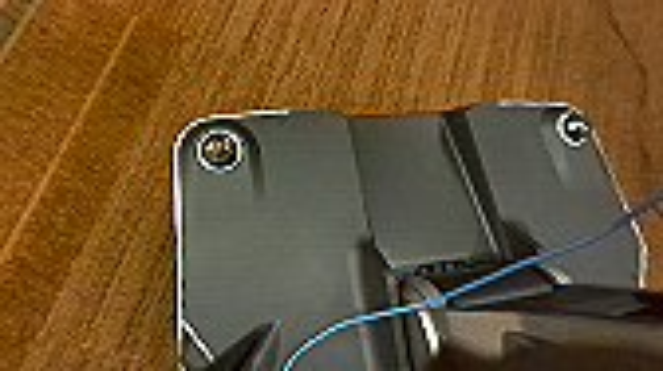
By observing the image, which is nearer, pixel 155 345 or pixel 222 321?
pixel 222 321

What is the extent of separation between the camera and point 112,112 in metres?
0.695

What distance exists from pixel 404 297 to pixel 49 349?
614 millimetres

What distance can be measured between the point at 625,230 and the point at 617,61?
77.9 cm

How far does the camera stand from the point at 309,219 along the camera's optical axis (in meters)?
0.436

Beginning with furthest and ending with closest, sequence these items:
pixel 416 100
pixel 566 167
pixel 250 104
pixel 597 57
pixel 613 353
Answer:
pixel 597 57 → pixel 416 100 → pixel 250 104 → pixel 566 167 → pixel 613 353

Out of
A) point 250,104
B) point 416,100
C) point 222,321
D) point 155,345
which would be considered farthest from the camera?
point 416,100

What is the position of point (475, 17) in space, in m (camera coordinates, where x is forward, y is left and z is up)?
(0.962, -0.388, 0.452)

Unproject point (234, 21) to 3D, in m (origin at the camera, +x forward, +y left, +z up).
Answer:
(0.797, 0.214, 0.366)

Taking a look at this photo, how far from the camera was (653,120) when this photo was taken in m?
1.035

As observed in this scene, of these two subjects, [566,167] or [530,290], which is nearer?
[530,290]

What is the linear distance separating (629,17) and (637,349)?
129.6 cm

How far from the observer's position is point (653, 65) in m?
1.070

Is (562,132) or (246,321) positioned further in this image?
(562,132)

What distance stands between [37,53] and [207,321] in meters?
0.661

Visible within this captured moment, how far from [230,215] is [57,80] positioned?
0.543 metres

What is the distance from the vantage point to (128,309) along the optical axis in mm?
626

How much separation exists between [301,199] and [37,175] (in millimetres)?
539

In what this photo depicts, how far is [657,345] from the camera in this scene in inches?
7.86

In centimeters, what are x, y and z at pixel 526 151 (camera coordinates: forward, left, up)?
(54.1, -29.5, 5.1)

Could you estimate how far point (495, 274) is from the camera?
1.203ft

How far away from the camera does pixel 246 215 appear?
426 mm

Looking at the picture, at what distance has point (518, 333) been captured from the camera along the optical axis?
0.281 m
